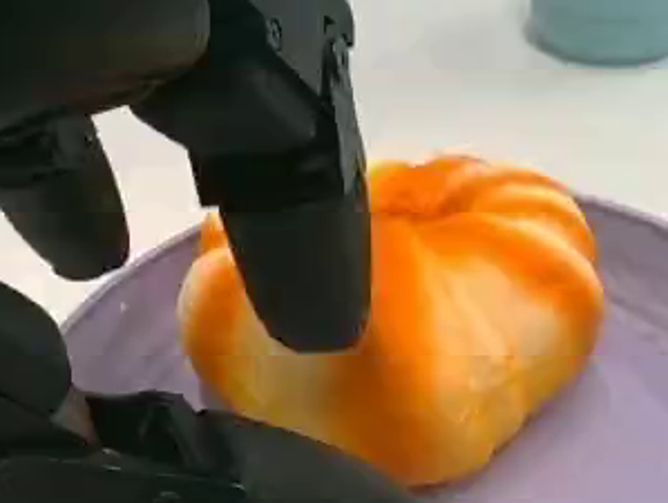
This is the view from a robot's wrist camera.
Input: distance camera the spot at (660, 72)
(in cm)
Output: 41.2
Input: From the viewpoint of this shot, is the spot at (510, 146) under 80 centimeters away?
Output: Yes.
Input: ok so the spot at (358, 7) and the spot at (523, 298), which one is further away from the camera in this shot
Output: spot at (358, 7)
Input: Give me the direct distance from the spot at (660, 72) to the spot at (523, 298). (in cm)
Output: 23.1
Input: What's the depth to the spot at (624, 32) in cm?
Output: 41.2
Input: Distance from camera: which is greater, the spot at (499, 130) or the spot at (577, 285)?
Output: spot at (499, 130)
